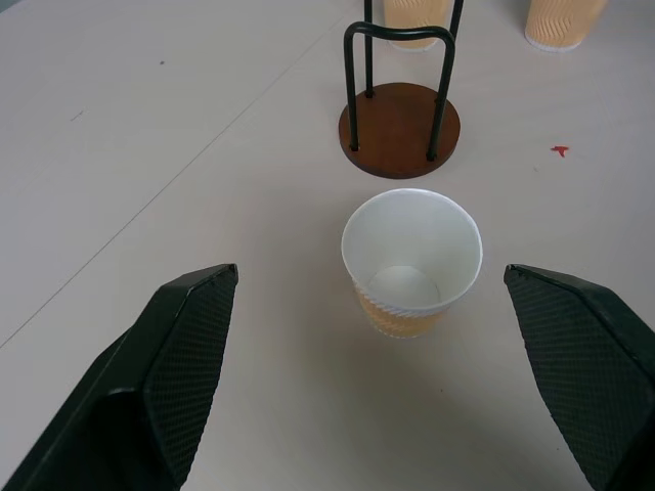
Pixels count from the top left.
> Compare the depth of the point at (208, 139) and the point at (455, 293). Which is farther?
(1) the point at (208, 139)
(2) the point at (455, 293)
1
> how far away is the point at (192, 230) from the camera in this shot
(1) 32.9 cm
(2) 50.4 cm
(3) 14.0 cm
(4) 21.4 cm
1
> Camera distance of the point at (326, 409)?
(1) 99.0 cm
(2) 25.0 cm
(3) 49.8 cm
2
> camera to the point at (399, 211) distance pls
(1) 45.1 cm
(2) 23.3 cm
2
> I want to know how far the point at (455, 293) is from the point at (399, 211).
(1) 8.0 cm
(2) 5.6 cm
2
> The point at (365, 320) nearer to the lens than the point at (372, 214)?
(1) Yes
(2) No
2
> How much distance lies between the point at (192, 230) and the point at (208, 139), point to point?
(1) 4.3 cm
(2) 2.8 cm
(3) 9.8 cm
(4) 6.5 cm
3
